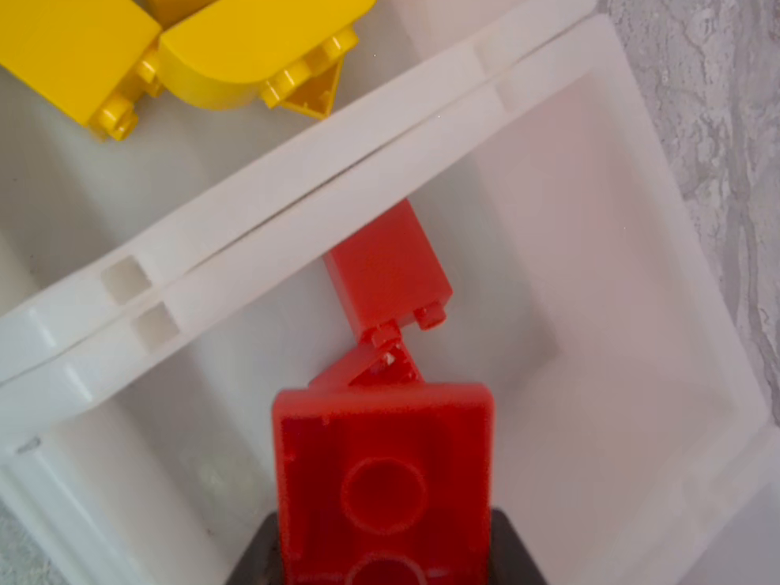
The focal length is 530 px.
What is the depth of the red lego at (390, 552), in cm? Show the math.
Real span ≈ 3.0 cm
Opposite edges: (282, 552), (487, 552)
Span in the image = 487 − 282 = 205 px
Depth = focal length × real span / span in the image = 530 × 3.0 / 205 = 7.8 cm
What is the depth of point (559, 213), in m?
0.172
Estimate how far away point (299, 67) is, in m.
0.133
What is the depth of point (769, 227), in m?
0.268
